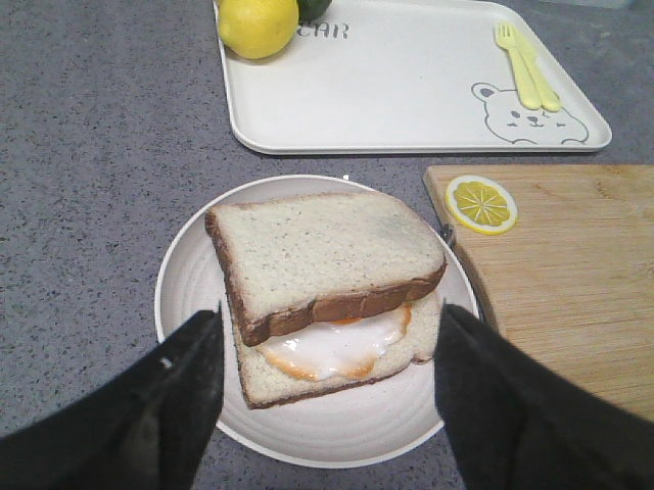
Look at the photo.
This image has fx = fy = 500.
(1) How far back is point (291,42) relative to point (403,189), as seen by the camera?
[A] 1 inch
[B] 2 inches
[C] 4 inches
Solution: [C]
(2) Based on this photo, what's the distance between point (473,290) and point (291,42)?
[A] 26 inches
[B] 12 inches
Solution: [B]
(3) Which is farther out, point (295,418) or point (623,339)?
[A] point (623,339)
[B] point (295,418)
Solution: [A]
